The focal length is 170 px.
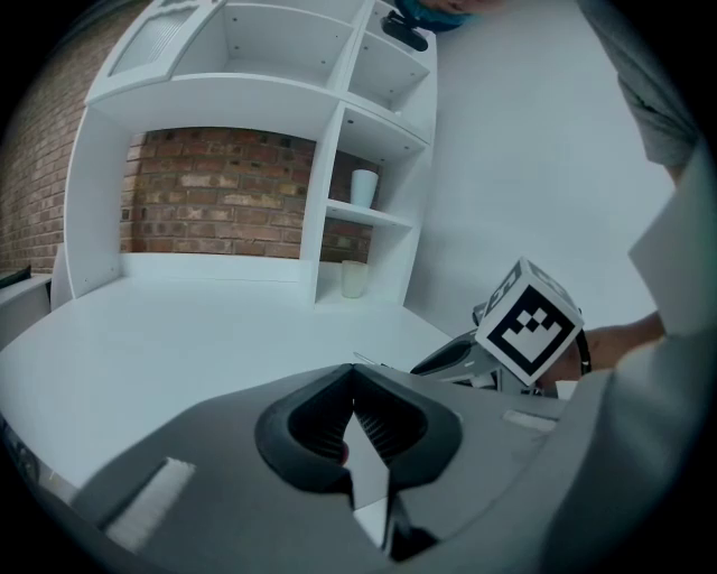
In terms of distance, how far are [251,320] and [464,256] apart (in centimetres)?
80.3

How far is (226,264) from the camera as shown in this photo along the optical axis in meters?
0.479

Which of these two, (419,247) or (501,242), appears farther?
(419,247)

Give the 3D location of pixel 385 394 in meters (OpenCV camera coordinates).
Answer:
(0.014, 0.054, 0.075)

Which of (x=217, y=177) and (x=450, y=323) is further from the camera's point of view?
(x=450, y=323)

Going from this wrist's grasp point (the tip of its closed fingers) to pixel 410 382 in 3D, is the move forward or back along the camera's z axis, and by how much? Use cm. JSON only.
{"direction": "back", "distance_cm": 3.1}

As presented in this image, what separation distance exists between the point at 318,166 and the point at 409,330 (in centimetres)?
47.8

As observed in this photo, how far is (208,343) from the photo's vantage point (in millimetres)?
211

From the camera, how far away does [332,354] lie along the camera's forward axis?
262 millimetres

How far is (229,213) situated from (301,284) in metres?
0.394

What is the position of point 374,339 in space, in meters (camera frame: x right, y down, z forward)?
(0.034, 0.108, 0.328)

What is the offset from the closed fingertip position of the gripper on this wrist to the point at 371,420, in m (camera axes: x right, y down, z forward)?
(0.000, 0.029, -0.023)

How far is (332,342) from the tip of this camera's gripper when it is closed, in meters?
0.199

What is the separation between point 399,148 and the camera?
1.443 feet

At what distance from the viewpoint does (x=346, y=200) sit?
0.676 metres

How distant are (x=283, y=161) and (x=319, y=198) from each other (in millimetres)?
379

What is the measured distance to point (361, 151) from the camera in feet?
1.656

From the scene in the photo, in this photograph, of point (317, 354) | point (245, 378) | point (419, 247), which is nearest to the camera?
point (245, 378)

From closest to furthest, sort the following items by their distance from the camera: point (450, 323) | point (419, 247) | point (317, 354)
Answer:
1. point (317, 354)
2. point (450, 323)
3. point (419, 247)

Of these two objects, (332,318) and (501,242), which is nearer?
(332,318)

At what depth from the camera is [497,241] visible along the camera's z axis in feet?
1.767

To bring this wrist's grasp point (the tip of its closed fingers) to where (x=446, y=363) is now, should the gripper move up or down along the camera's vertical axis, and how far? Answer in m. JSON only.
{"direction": "down", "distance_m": 0.056}

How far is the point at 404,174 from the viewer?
1.628 ft

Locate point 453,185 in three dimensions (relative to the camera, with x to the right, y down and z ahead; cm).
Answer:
(46.3, -48.3, 68.9)

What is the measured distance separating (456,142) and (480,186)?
0.972 ft

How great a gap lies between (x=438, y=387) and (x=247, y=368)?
0.772 ft

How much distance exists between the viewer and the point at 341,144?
0.463 m
